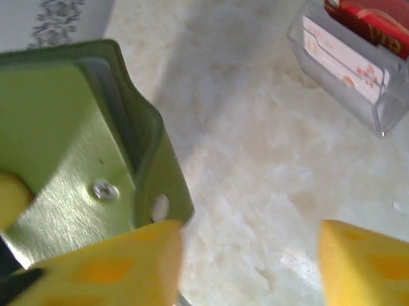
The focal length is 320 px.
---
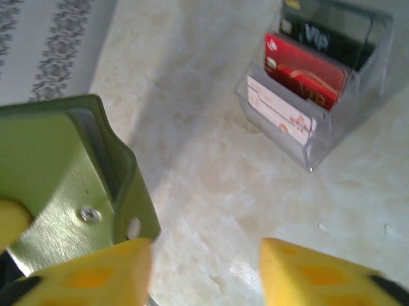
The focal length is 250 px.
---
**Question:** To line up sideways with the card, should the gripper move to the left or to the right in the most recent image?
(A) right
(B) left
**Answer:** (A) right

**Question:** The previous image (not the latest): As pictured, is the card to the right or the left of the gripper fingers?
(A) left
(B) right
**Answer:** (B) right

